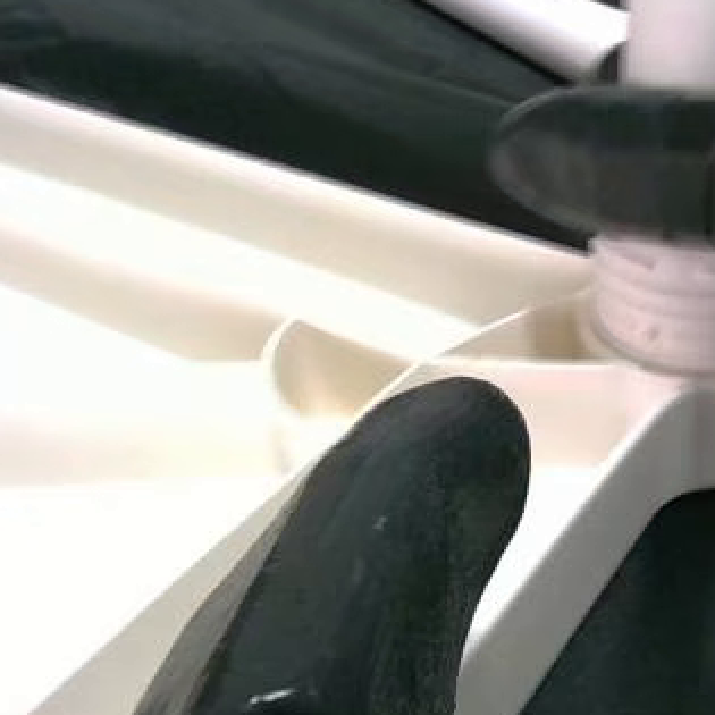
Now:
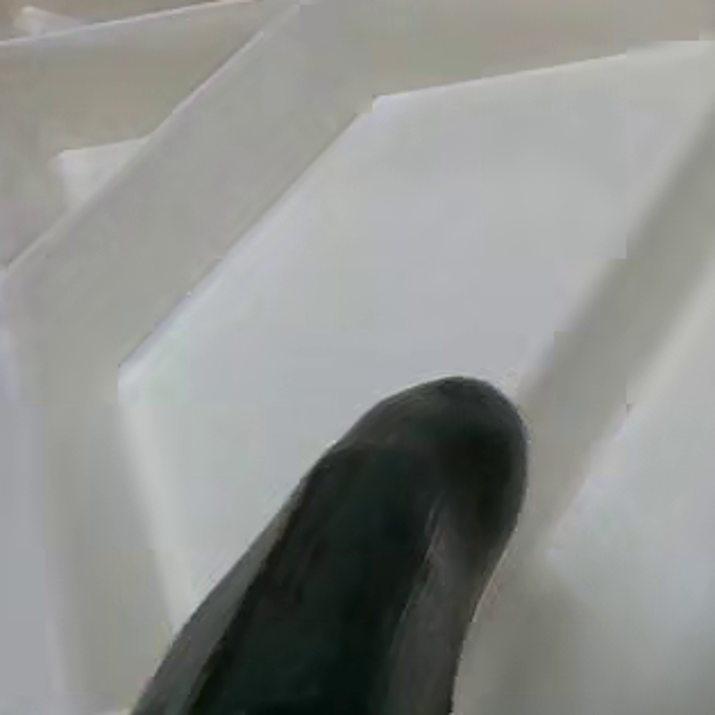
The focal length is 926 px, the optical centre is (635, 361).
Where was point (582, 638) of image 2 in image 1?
out of view
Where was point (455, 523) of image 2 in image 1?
on the gripper
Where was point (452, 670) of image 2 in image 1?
on the gripper
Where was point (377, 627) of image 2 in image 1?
on the gripper
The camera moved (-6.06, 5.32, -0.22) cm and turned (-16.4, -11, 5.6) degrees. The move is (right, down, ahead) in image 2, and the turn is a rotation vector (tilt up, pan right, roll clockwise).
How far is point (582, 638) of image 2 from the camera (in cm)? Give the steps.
In image 1: out of view, so can't triangulate
Depth ≈ 11.8 cm
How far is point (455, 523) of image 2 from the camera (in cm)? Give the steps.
In image 1: it moves with the camera, so can't triangulate
Depth ≈ 8.0 cm
